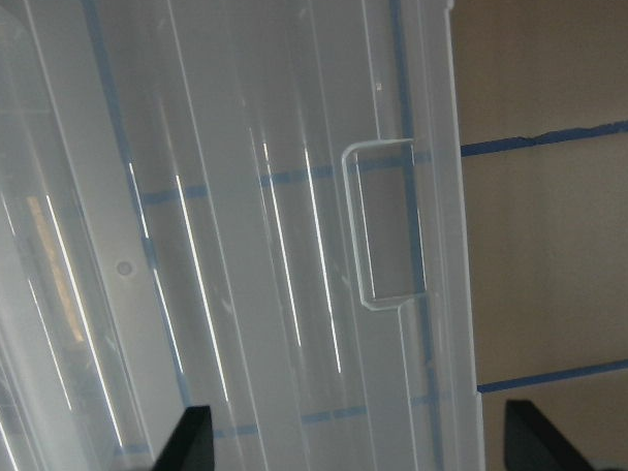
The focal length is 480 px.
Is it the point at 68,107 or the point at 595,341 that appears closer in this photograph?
the point at 68,107

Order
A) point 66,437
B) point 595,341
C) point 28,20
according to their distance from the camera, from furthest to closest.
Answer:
point 595,341
point 66,437
point 28,20

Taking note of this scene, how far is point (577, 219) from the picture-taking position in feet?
1.457

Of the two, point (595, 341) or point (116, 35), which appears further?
point (595, 341)

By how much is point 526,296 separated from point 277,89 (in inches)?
11.91

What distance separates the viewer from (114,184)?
41.2 cm

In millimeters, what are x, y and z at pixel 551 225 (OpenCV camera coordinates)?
(220, -9, 444)

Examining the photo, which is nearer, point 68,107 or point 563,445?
point 563,445

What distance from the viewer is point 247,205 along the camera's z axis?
423 mm

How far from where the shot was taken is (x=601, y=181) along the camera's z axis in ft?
1.431

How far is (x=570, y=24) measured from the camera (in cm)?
40.2

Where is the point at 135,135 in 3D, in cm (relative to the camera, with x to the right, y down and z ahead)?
(-14.8, -8.3, 40.4)

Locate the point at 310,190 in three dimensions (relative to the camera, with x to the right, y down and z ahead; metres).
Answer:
(-0.003, -0.040, 0.423)

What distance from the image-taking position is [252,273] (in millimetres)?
438

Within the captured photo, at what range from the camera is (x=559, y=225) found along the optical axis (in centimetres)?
44.4

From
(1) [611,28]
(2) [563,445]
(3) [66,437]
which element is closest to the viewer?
(2) [563,445]

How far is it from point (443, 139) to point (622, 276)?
346mm

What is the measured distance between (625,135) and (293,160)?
0.979ft

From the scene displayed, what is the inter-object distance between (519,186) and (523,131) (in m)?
0.048

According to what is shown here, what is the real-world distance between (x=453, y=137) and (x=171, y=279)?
301mm

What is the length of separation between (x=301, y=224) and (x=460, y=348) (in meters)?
0.213

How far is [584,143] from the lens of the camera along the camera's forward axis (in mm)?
427

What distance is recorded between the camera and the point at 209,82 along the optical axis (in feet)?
1.302
